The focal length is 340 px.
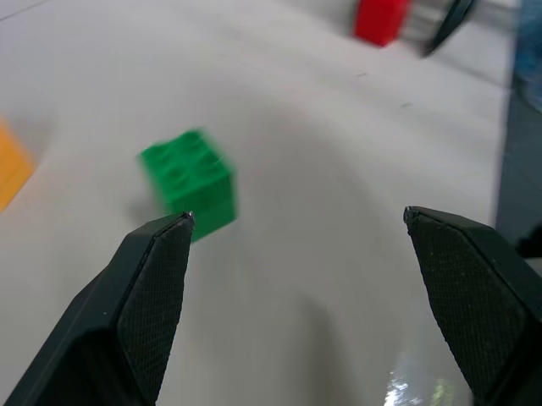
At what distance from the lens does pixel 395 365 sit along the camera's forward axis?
132 millimetres

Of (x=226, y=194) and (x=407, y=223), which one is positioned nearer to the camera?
(x=407, y=223)

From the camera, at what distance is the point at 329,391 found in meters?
0.126

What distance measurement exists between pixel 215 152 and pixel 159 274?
0.273 feet

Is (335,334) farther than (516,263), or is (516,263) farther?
(335,334)

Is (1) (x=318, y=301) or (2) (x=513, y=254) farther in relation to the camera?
(1) (x=318, y=301)

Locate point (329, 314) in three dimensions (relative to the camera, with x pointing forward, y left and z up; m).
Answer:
(0.143, -0.025, -0.047)

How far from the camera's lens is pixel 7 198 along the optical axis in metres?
0.168

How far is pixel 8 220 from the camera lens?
6.66 inches

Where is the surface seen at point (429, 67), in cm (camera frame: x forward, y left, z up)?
(27.4, -13.2, 11.4)

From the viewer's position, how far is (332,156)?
0.665ft

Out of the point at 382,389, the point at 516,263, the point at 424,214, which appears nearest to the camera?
the point at 516,263

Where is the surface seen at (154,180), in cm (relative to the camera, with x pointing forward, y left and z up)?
(14.0, 4.9, 1.0)

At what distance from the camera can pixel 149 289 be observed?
0.067 meters

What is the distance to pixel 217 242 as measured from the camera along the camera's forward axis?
0.165 metres

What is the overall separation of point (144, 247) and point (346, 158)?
0.506 feet

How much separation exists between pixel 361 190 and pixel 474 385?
0.126m

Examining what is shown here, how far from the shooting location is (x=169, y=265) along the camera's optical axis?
79 mm

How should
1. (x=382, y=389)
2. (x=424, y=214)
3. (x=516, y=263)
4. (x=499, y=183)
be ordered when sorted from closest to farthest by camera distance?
1. (x=516, y=263)
2. (x=424, y=214)
3. (x=382, y=389)
4. (x=499, y=183)

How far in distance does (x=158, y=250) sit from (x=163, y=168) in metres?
0.075

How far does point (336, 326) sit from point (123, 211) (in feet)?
0.388

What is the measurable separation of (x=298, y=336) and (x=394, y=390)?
1.64 inches

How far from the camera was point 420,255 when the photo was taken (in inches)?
3.70
